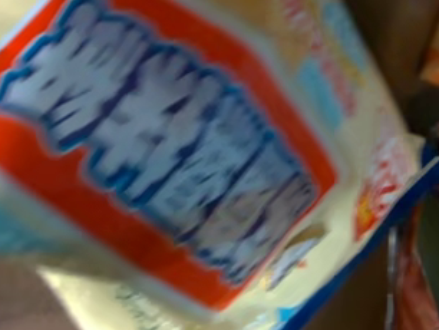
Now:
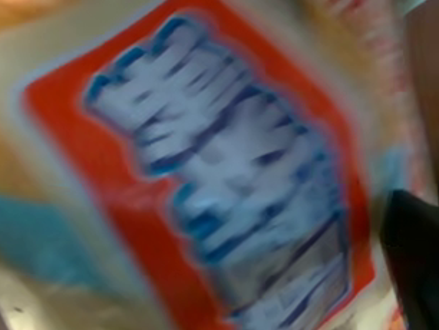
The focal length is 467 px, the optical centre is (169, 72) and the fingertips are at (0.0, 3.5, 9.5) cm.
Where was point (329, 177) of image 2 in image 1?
[245, 106]
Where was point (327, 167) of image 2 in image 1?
[237, 99]
